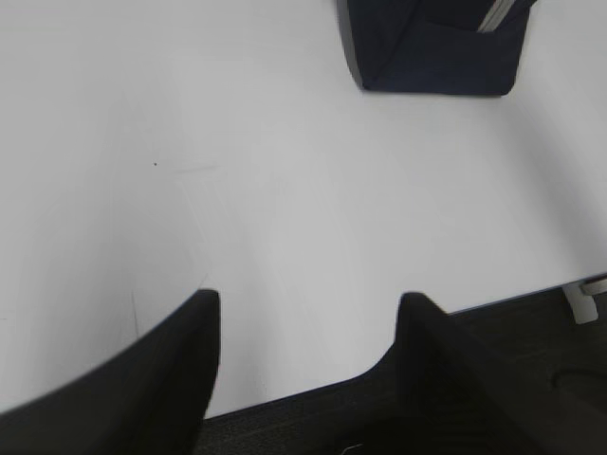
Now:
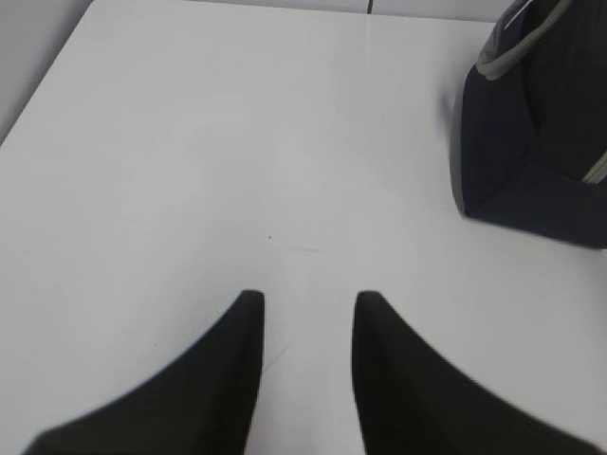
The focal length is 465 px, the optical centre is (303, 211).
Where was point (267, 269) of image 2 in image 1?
[164, 202]
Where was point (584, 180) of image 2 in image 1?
[480, 30]
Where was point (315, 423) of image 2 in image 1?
[252, 349]
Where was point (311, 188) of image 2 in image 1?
[191, 93]
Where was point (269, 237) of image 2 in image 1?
[157, 164]
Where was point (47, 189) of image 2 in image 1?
out of view
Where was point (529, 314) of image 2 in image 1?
[442, 182]
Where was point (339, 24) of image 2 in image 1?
out of view
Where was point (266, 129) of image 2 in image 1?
[119, 28]
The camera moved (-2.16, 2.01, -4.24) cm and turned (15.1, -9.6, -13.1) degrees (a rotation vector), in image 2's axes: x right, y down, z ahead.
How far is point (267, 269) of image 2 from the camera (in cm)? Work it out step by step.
Same point in image 1: (164, 202)
Lens distortion: small
With the camera's turn undone = (164, 202) rotated by (-15.1, 9.6, 13.1) degrees = (235, 302)
Shift in y = 302 - 269 = 33 px
Pixels from centre = 302 - 211 = 91 px
Depth = (focal length · move down - pixels from centre · move ahead) / shift = (465 · 2.01 - 91 · (-4.24)) / 33 = (934.65 - (-385.84)) / 33 = 1320.49 / 33 = 40.0 cm
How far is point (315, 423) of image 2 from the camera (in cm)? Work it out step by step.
Same point in image 1: (252, 349)
Lens distortion: small
With the camera's turn undone = (252, 349) rotated by (-15.1, 9.6, 13.1) degrees = (280, 486)
Shift in y = 486 - 423 = 63 px
Pixels from centre = 486 - 211 = 275 px
Depth = (focal length · move down - pixels from centre · move ahead) / shift = (465 · 2.01 - 275 · (-4.24)) / 63 = (934.65 - (-1166)) / 63 = 2100.65 / 63 = 33.3 cm
